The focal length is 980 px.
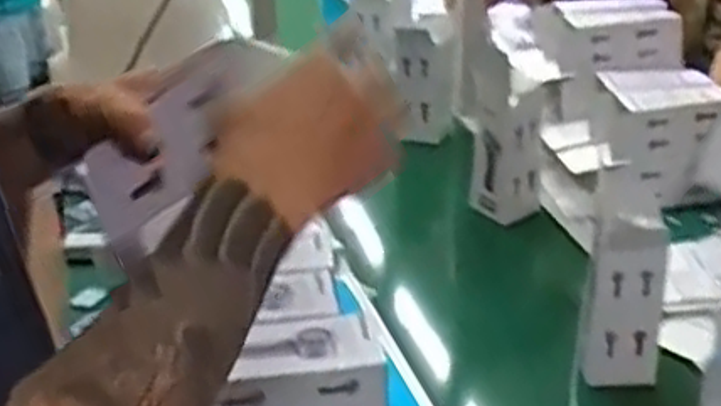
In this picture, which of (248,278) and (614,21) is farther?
(614,21)

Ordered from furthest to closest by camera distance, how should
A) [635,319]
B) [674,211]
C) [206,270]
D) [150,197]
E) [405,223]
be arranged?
[405,223] > [674,211] > [635,319] > [150,197] > [206,270]

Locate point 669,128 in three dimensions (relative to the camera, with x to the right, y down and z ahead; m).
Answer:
(0.420, -0.101, 1.316)

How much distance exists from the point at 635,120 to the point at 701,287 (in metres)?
0.285

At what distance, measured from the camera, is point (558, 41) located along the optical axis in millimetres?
1450

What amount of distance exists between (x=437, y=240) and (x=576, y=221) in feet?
1.605

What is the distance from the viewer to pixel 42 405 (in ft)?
1.282

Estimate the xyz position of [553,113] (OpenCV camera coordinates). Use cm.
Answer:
(29.6, -13.7, 149.7)

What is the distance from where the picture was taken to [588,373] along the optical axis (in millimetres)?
1010

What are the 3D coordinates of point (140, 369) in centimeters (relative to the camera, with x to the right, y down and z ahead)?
(-9.2, 7.0, 41.6)

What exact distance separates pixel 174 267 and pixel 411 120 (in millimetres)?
1159

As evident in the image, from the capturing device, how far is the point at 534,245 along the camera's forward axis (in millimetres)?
1865

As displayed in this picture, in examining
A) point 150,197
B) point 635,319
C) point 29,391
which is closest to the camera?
point 29,391

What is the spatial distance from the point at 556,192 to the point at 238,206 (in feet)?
3.254

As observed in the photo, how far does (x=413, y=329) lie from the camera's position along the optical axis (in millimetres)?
1878

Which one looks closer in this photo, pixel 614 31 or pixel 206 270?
pixel 206 270

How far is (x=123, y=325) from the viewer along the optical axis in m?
0.420

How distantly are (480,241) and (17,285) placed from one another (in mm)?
1323

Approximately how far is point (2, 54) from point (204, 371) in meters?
1.819

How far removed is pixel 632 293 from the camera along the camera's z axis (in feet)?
3.151

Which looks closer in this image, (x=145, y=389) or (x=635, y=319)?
(x=145, y=389)

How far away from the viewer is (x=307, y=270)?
872 mm

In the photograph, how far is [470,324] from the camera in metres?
2.006
